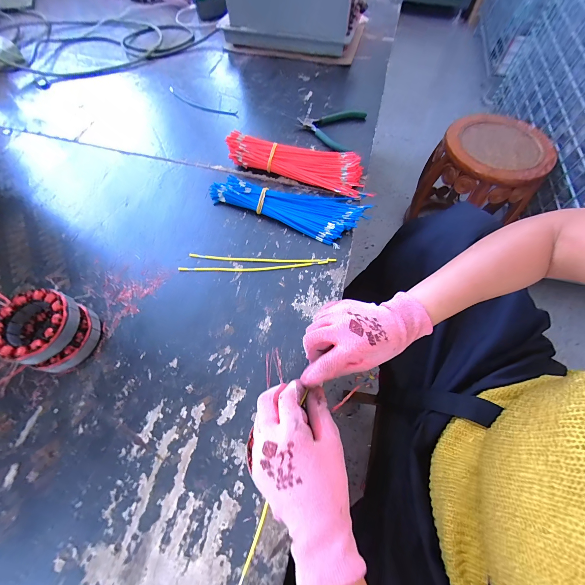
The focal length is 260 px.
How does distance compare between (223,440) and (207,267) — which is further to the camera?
(207,267)

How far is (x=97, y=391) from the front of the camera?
1.085 feet

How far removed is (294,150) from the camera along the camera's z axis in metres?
0.479

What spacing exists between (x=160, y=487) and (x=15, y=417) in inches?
8.05

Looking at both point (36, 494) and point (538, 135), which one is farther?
point (538, 135)

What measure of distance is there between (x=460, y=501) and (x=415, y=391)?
0.155 metres

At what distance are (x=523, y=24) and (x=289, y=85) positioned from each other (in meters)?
1.354

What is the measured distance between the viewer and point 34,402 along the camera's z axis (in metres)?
0.327

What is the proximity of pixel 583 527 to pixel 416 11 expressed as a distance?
8.357 ft

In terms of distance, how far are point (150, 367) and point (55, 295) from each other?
14.2 centimetres

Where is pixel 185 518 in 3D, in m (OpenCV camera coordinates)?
(-0.110, 0.233, 0.270)

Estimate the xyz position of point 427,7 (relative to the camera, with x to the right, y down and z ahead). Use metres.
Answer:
(0.874, -1.838, 1.689)

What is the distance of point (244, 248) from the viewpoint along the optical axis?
1.381 ft

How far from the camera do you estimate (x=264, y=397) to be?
0.254 metres

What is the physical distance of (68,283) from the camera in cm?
40.2

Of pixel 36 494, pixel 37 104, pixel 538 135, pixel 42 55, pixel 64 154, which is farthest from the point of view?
pixel 538 135

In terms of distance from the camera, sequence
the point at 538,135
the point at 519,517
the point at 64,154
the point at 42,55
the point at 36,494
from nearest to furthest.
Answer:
the point at 519,517, the point at 36,494, the point at 64,154, the point at 42,55, the point at 538,135

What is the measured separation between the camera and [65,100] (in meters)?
0.606

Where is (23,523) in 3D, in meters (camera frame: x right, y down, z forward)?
(-0.279, 0.241, 0.274)

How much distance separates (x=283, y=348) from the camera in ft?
1.134

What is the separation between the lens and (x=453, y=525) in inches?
11.37

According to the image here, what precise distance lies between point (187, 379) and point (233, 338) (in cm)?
7.6

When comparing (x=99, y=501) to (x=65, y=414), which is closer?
(x=99, y=501)
